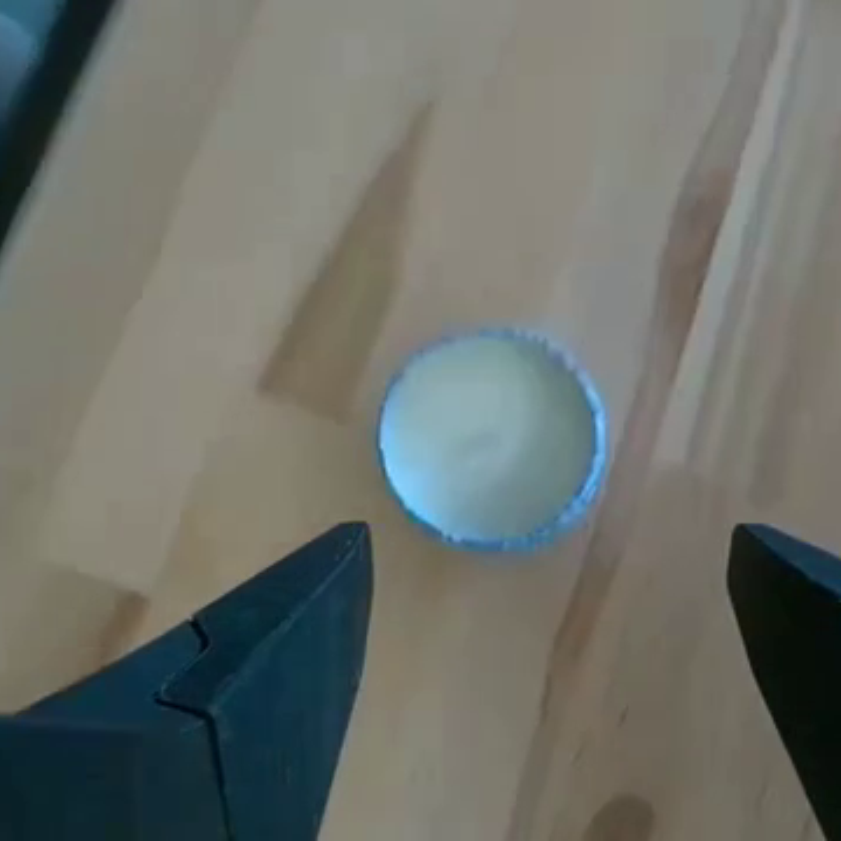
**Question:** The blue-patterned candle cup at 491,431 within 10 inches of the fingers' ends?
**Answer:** yes

